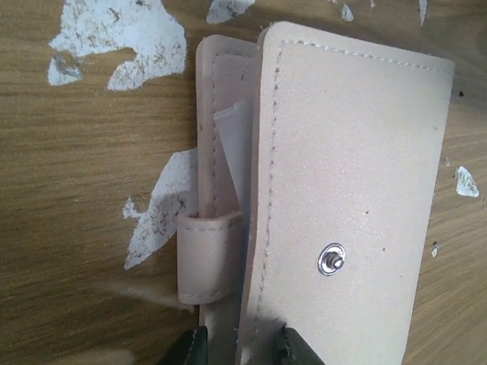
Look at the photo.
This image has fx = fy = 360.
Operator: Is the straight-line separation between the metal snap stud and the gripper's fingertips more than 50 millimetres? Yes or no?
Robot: No.
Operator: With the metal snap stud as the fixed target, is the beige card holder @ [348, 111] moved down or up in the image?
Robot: Down.
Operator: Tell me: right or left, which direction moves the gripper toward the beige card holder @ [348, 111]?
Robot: Right.
